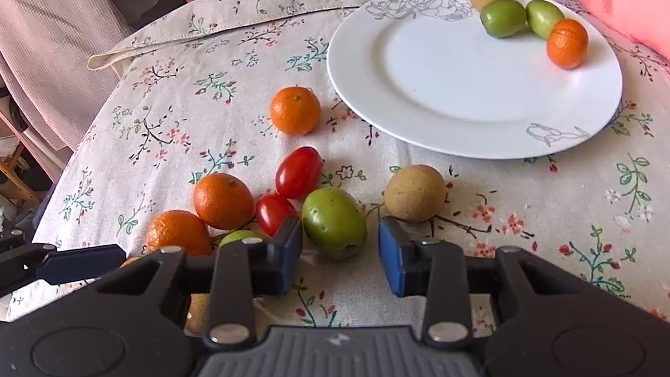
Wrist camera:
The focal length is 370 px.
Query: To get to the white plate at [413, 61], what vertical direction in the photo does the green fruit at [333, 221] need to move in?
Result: up
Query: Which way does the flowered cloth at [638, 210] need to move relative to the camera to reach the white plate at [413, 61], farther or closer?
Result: farther
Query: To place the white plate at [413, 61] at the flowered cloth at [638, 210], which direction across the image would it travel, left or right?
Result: right
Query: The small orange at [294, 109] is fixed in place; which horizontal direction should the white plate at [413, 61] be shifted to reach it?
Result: left
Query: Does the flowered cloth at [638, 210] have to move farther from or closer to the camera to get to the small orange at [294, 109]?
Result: farther
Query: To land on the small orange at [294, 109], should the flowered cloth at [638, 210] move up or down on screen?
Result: up
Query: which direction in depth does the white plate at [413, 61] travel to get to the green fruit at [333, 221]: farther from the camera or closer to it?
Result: closer
